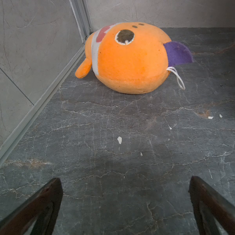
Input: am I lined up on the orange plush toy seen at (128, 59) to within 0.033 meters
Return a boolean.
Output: False
